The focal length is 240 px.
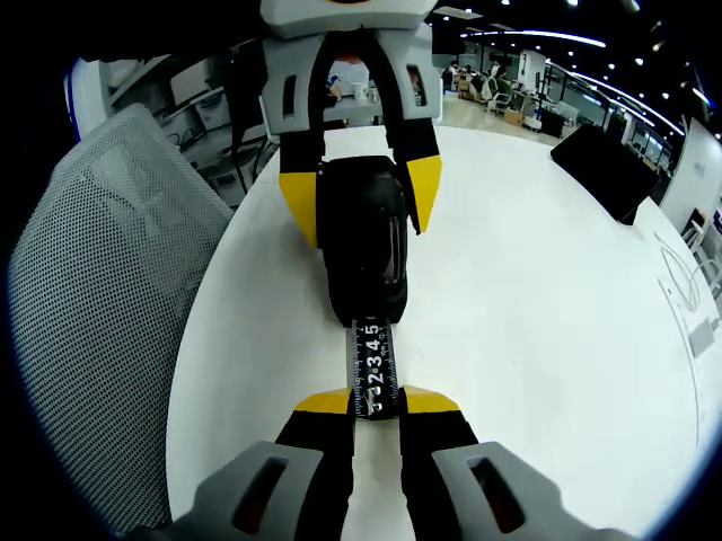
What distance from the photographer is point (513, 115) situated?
2.901m

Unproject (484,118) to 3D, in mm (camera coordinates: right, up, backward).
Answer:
(1849, 2564, -2942)

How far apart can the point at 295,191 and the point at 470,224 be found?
16.4 cm

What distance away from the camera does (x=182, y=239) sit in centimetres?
18.9

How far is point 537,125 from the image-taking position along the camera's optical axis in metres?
2.848

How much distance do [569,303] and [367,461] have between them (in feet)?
0.624

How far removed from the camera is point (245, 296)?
0.557ft

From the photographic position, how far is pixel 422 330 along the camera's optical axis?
147 millimetres

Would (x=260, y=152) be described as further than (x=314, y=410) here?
Yes

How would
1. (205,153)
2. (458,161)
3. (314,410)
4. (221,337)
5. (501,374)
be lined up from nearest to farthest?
(314,410) < (501,374) < (221,337) < (458,161) < (205,153)

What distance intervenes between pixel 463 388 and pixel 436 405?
2.08 inches

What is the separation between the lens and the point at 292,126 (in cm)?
10.1

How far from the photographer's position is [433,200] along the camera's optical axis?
0.421ft

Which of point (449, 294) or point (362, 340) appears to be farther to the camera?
point (449, 294)

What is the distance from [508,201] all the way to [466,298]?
6.27 inches

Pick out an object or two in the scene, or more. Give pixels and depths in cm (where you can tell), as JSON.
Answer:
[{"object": "black tape measure case", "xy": [363, 237], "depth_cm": 11.1}, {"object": "grey mesh chair", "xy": [103, 293]}]

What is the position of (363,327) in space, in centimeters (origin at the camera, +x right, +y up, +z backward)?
(-0.4, -2.9, -13.7)

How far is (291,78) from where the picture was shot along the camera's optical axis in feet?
0.288
